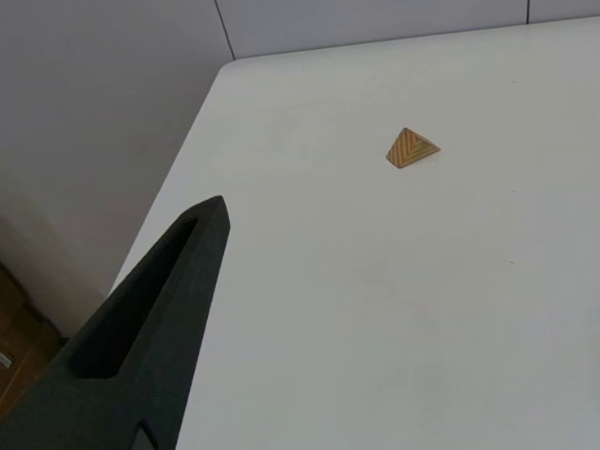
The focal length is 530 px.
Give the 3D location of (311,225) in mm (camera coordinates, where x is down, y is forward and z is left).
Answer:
(1, 449, -11)

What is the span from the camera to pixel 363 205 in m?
0.454

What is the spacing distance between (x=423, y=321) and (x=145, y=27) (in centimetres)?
57.5

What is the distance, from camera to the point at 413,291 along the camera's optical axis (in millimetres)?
369

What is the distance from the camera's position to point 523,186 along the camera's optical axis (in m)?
0.425

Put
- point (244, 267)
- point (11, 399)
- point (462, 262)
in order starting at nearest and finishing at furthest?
1. point (462, 262)
2. point (244, 267)
3. point (11, 399)

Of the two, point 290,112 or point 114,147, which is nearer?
point 290,112

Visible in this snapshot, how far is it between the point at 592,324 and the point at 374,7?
504 mm

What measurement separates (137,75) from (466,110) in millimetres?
477

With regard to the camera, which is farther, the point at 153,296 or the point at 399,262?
the point at 399,262

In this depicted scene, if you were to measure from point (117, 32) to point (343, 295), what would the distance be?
0.542 metres

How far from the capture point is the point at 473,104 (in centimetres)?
53.5

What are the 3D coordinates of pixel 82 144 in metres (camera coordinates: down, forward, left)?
(-0.123, 0.879, 0.327)

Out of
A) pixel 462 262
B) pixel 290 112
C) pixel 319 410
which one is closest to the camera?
pixel 319 410

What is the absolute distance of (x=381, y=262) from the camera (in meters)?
0.399

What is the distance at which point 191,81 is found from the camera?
0.779 metres

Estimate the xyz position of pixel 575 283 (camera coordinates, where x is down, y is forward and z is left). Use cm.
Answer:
(4.1, 33.9, -19.1)

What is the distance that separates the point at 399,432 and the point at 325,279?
136 mm

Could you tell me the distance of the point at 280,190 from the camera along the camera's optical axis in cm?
49.5

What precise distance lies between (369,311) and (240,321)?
0.304 feet

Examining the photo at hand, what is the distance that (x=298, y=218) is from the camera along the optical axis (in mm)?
458

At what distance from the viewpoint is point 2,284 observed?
1175 mm
